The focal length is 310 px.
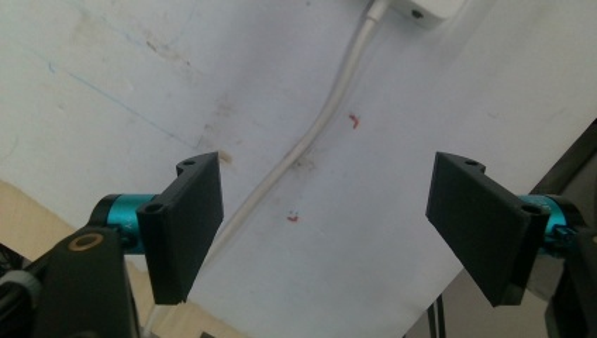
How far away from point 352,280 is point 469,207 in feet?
0.658

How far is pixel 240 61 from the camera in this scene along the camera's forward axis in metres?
0.239

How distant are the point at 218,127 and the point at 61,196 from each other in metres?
0.172

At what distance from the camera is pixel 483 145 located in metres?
0.231

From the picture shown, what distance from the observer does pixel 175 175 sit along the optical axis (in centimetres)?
26.6

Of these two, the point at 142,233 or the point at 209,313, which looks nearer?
the point at 142,233

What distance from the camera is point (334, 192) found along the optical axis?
25.3cm

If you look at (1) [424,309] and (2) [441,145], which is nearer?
(2) [441,145]

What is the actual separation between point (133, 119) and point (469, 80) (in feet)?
0.887

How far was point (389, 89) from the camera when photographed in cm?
23.0

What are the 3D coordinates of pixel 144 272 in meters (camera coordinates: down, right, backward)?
(0.099, -0.148, -0.292)

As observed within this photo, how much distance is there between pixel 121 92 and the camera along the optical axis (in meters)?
0.256

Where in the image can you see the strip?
[425, 11]

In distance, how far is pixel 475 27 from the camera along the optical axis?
0.215 metres

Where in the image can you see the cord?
(310, 133)

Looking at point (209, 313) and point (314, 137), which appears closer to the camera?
point (314, 137)

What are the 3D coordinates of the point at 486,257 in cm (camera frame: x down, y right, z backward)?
(2.3, 5.0, -8.1)

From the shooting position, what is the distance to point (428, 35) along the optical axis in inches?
8.63

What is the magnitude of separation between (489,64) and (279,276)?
0.239 meters
